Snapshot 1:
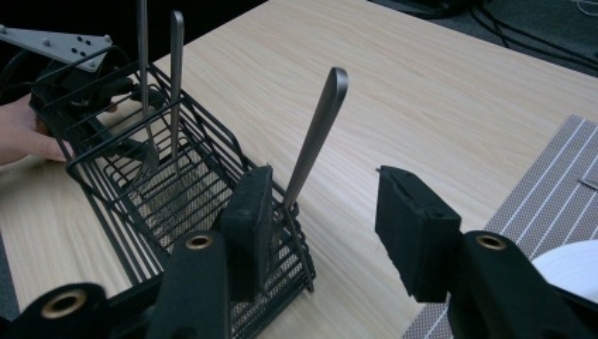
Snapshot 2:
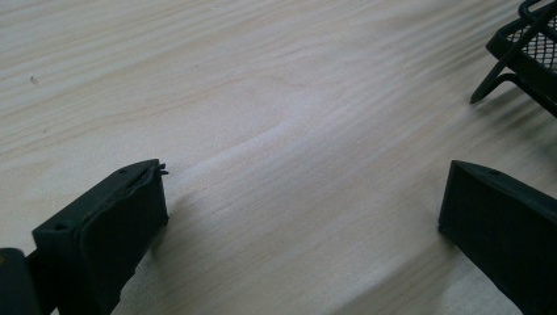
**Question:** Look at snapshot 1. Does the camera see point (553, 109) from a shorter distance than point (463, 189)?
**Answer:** No.

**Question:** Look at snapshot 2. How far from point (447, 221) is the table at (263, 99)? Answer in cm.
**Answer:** Roughly 8.2cm in a straight line.

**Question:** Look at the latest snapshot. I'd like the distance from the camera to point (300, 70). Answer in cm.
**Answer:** Depth: 13.0cm.

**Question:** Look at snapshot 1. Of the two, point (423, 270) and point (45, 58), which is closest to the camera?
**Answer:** I'd say point (423, 270).

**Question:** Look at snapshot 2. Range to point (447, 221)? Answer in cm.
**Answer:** It's 9.0cm away.

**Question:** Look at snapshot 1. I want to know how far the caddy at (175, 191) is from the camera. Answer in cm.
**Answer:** 32.7cm, roughly.

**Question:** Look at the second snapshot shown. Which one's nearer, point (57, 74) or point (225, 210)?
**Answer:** Point (225, 210) is the nearer one.

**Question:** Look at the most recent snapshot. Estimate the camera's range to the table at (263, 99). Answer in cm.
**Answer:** Somewhere near 12.3cm.

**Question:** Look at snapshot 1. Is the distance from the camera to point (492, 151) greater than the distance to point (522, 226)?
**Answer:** Yes.

